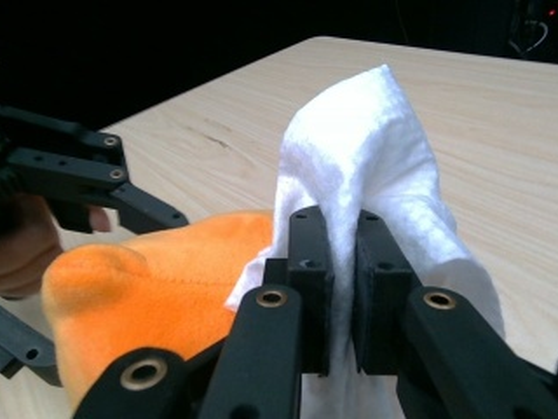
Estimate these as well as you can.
the spot at pixel (x=304, y=280) camera range (m) = 0.072
the spot at pixel (x=544, y=128) camera range (m) = 0.331
the spot at pixel (x=391, y=287) camera range (m) = 0.070
the spot at pixel (x=272, y=82) camera range (m) = 0.544
the spot at pixel (x=530, y=252) camera range (m) = 0.230
the spot at pixel (x=197, y=274) camera range (m) = 0.120
